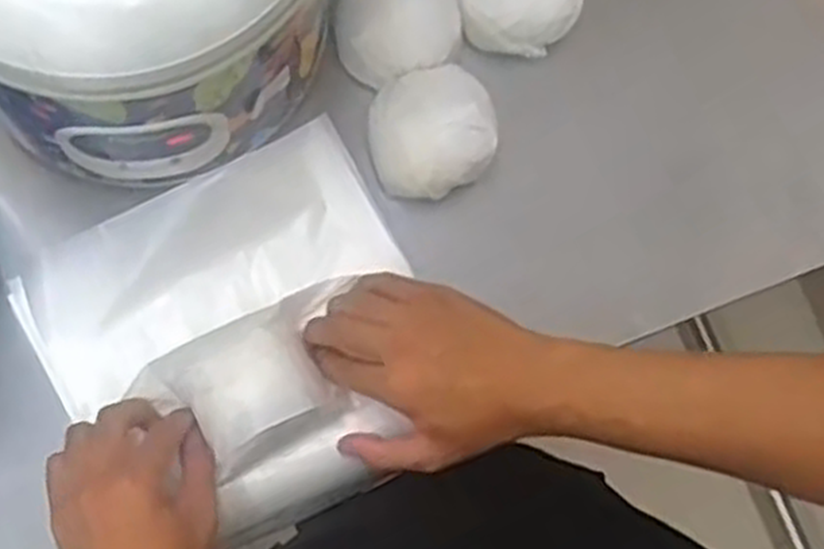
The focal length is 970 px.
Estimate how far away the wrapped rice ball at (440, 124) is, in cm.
66.6
